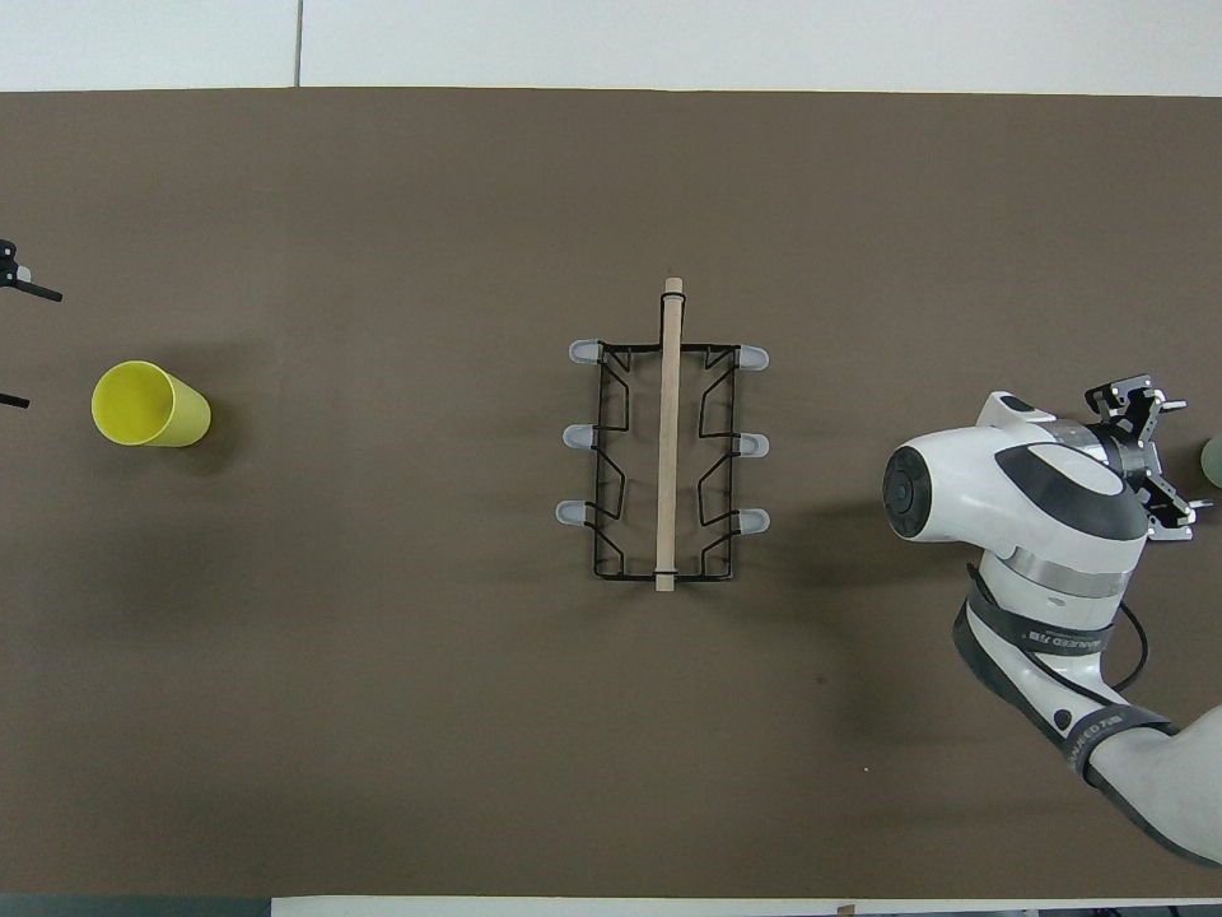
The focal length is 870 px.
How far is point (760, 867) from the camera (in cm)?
81.4
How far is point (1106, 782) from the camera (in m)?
0.530
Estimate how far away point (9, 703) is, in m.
0.831
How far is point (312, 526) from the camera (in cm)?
84.5
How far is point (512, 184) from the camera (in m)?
0.889
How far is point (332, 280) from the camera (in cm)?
87.9
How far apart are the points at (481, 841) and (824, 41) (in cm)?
86.8
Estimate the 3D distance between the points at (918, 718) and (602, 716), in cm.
30.1
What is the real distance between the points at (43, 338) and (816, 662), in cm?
83.2
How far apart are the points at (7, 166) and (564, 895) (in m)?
0.918
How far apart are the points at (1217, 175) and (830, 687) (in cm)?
64.9
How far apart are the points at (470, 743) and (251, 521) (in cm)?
30.1
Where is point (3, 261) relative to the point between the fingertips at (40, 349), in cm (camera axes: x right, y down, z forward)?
0.1, -6.4, -4.3
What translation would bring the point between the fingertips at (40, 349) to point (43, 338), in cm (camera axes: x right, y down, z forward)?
-10.1, -3.0, 14.7
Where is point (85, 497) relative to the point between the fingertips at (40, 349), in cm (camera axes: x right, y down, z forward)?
-4.2, 12.9, 12.2
